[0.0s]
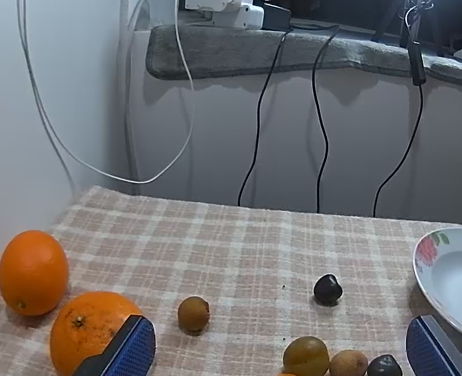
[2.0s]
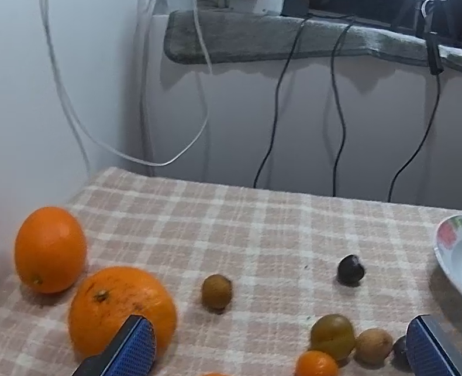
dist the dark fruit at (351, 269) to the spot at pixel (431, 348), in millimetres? 207
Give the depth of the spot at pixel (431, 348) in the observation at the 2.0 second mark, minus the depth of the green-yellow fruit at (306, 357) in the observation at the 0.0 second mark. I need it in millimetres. -133
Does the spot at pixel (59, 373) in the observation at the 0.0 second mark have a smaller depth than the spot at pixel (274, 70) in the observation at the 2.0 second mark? Yes.
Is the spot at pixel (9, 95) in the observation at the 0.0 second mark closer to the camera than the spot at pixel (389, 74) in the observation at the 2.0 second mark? Yes.
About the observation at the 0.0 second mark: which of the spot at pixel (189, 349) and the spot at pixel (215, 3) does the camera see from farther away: spot at pixel (215, 3)
